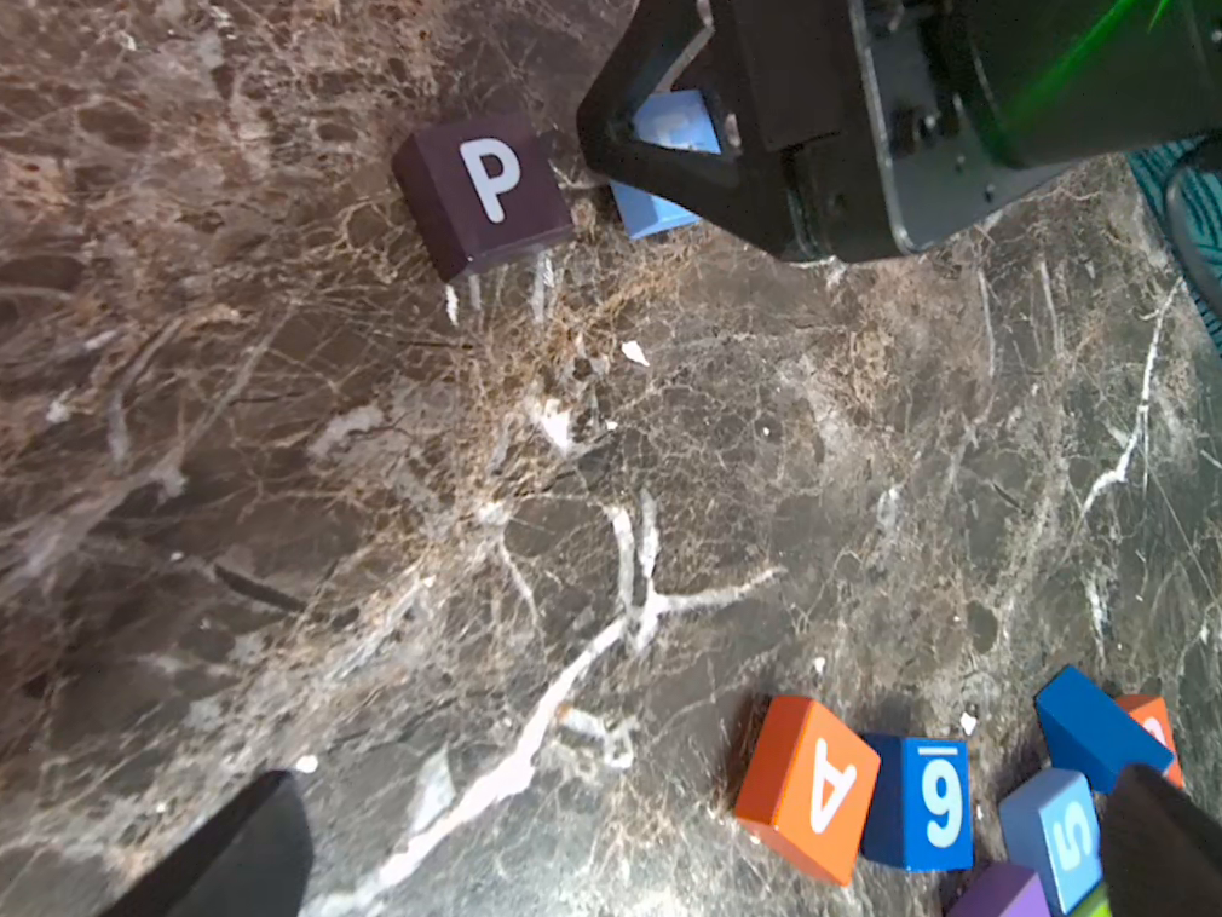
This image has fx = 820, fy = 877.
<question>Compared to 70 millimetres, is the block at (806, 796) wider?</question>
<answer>No</answer>
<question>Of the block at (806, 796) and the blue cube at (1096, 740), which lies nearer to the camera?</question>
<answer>The block</answer>
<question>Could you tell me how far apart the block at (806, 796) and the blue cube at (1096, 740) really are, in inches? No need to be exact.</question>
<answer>5 inches</answer>
